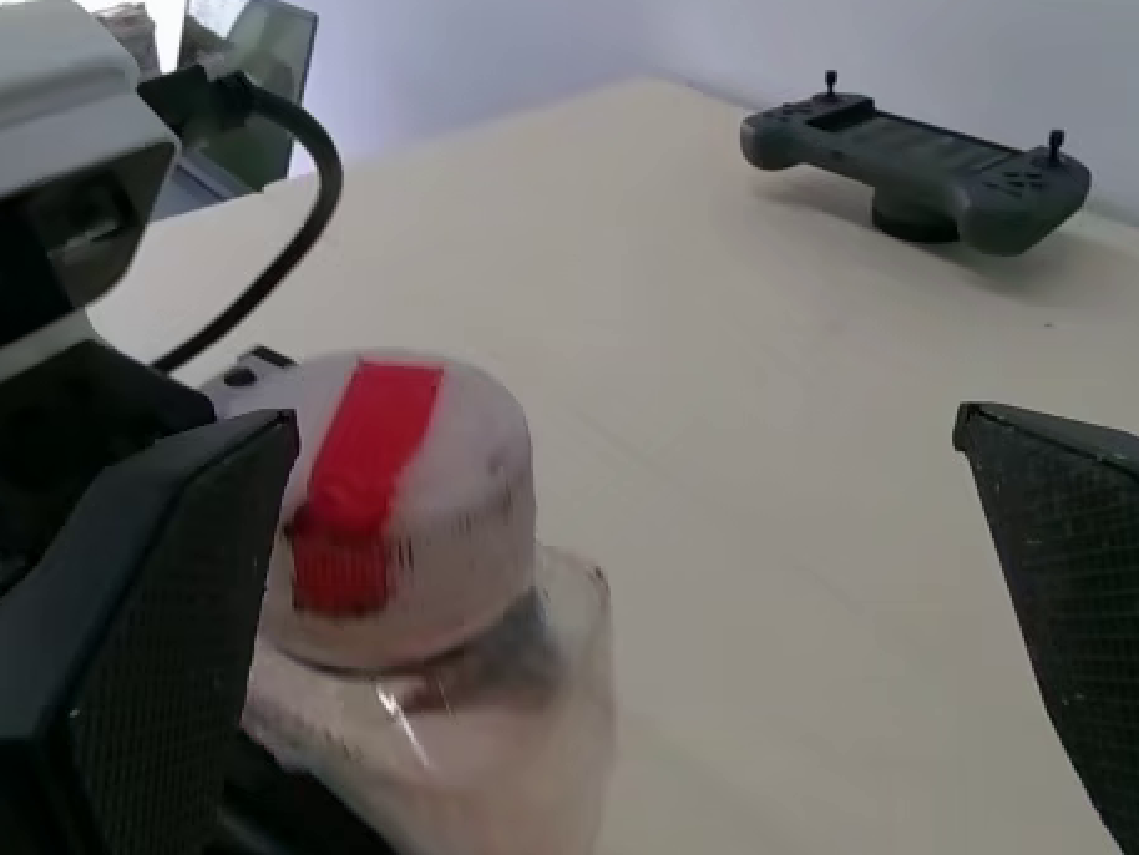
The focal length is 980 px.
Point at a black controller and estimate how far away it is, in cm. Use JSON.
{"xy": [915, 178], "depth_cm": 56.4}
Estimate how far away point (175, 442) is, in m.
0.088
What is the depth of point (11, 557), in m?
0.151
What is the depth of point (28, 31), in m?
0.134
